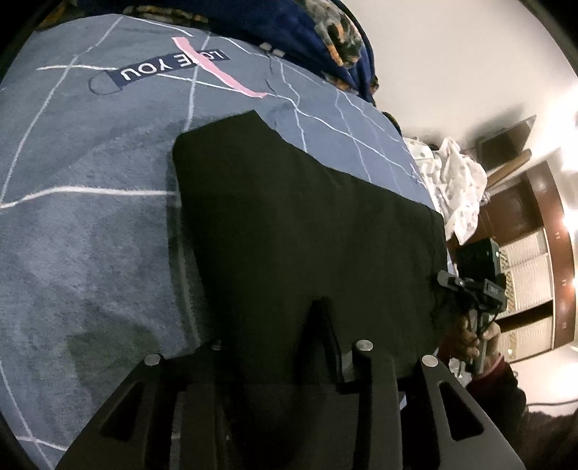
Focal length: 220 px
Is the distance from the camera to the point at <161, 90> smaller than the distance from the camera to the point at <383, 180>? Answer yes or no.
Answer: Yes.
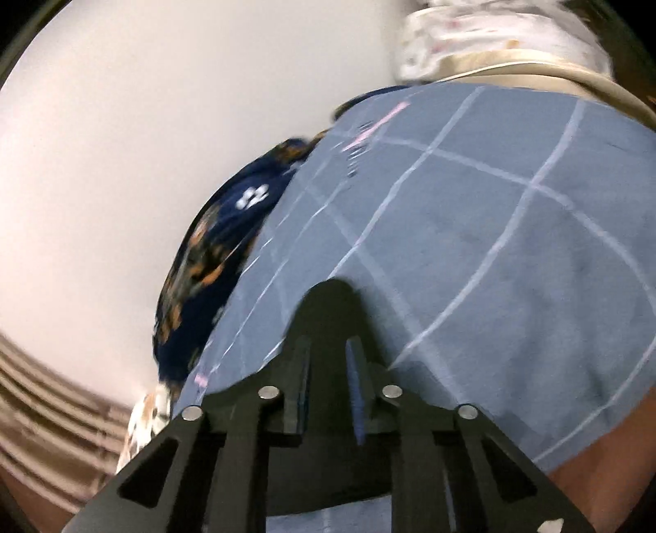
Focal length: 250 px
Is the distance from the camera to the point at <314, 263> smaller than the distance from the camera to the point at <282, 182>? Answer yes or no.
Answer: Yes.
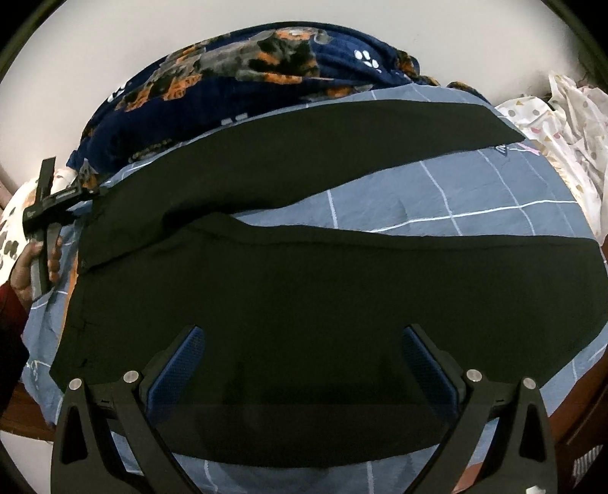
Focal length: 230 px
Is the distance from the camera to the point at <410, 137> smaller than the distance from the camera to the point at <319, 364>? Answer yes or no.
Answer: No.
